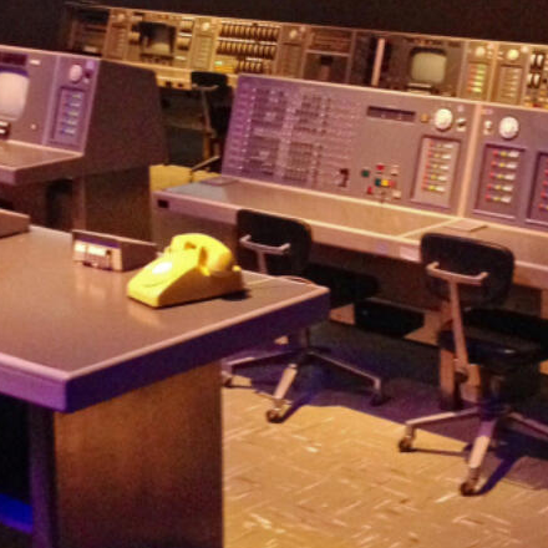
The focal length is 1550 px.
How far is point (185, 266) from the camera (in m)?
3.484
